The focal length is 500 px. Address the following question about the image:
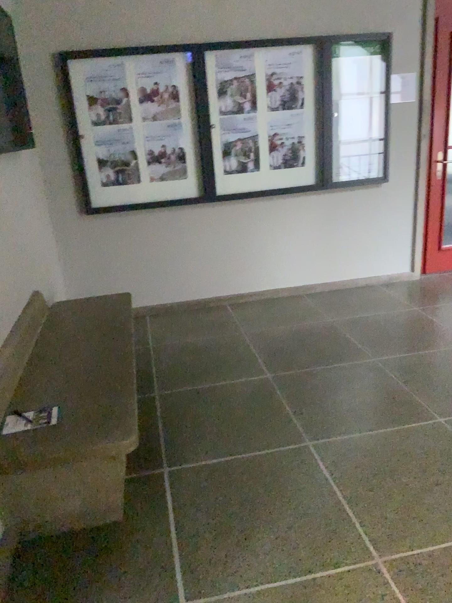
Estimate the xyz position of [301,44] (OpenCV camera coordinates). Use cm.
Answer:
(58, -188, 378)

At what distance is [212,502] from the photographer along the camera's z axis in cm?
204

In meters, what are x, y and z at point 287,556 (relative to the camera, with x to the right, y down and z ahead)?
(0.22, 0.92, 1.76)

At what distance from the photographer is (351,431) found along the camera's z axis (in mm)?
2436

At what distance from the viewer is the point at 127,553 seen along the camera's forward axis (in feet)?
5.98

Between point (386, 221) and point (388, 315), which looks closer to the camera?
point (388, 315)

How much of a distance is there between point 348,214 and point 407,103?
3.24 feet

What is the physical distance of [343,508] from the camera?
1.95 metres

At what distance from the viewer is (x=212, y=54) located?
3.67m

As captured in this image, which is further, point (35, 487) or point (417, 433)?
point (417, 433)

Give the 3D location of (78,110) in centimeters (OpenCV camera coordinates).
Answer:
(-106, -132, 361)

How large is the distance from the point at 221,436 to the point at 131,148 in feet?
7.60

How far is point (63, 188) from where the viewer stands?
3783 mm

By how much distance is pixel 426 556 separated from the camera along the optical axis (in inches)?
67.6

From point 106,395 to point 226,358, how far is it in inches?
53.5

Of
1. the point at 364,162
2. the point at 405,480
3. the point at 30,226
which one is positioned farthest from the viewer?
the point at 364,162

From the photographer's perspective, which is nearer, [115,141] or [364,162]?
[115,141]

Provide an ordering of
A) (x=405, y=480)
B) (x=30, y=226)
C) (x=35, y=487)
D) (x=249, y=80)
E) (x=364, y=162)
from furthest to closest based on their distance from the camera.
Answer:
(x=364, y=162)
(x=249, y=80)
(x=30, y=226)
(x=405, y=480)
(x=35, y=487)

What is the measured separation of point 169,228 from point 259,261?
2.65 ft

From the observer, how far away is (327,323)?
3736mm

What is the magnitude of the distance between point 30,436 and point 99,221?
2.41m

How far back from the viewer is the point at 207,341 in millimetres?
3561

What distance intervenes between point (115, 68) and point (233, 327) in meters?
2.05
